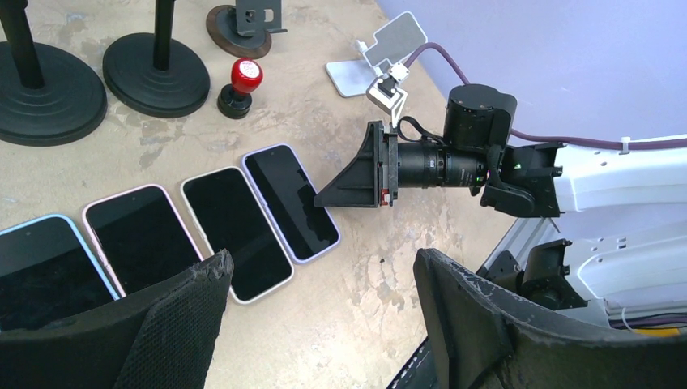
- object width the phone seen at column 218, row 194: 7 cm
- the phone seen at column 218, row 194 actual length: 15 cm
